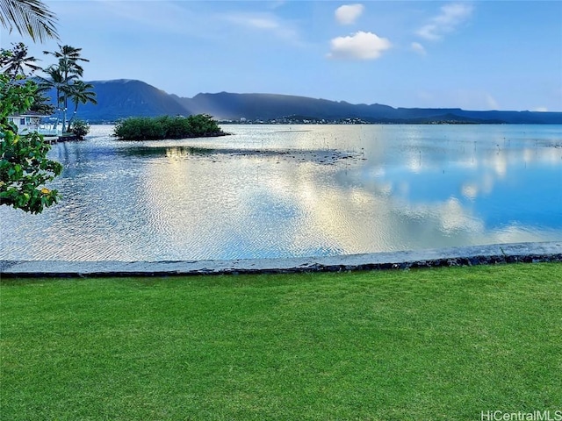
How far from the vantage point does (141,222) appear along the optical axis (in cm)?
1051

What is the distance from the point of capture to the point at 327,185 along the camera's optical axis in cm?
1631

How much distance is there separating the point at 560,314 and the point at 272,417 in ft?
9.42

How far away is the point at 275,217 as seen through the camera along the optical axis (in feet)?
35.5

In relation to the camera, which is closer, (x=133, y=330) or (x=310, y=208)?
(x=133, y=330)

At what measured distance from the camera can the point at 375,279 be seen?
497 cm

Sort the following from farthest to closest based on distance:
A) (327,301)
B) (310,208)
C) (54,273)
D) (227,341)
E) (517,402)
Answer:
(310,208) > (54,273) > (327,301) > (227,341) > (517,402)

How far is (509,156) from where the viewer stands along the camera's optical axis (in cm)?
2941

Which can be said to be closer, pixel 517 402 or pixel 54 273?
pixel 517 402

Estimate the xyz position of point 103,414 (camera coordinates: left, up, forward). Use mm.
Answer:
(1102, -1266, 2686)

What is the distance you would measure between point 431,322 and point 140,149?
117ft

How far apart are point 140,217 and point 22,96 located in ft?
26.9

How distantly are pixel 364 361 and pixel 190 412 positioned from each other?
1.28m

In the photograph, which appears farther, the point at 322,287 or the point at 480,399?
the point at 322,287

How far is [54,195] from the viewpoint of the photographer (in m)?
2.96

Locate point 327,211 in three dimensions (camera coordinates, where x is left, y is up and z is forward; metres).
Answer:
(-1.22, -0.03, 11.51)

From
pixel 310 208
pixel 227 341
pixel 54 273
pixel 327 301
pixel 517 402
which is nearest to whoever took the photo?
pixel 517 402

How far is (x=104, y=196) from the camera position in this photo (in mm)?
14148

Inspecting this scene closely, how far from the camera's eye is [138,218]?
35.7 feet

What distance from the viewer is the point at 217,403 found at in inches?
109

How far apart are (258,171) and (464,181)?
925 cm

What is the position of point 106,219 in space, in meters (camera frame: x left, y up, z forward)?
(4.30, -0.23, 10.68)

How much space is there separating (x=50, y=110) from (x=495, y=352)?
67011 mm
